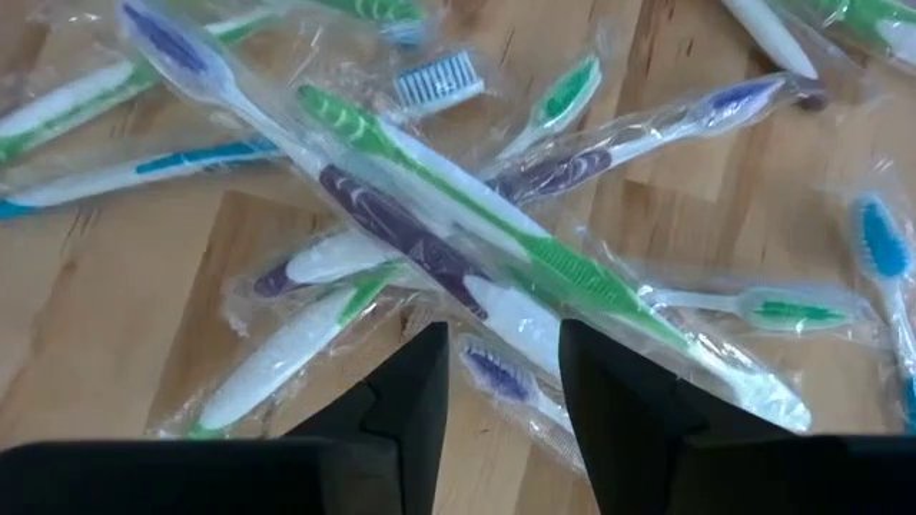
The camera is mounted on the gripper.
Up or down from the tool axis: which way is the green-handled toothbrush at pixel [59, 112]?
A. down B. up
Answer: B. up
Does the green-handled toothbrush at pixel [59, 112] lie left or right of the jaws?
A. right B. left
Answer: B. left
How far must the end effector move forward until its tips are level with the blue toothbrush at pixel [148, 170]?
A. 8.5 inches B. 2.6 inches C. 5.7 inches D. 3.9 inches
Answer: B. 2.6 inches
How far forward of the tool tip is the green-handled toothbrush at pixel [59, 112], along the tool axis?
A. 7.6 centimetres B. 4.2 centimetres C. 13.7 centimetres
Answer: A. 7.6 centimetres
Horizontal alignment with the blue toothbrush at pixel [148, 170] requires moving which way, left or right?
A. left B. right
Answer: A. left
